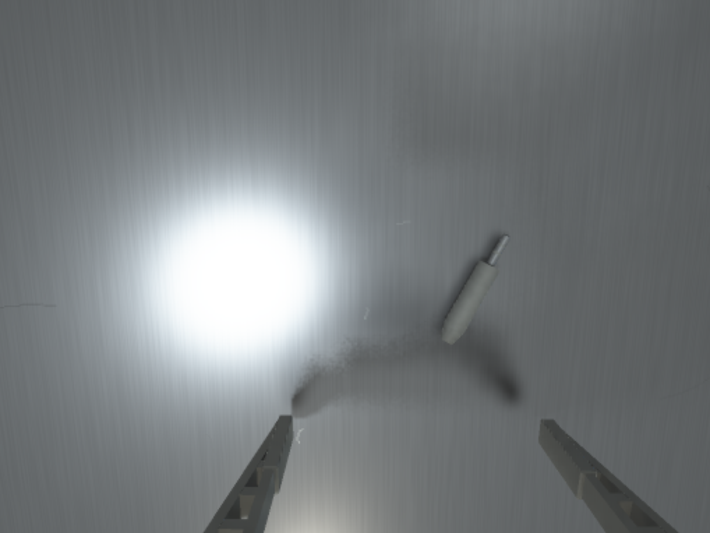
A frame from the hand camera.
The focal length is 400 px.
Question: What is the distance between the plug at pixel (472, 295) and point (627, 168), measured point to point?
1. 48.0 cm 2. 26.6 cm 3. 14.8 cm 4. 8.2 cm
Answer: 4. 8.2 cm

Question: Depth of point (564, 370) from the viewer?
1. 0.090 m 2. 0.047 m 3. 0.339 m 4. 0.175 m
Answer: 4. 0.175 m

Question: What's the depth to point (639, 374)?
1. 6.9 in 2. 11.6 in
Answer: 1. 6.9 in

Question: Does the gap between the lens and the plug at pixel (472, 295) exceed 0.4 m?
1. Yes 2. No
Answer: 2. No

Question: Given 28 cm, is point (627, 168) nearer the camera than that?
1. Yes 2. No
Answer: 1. Yes

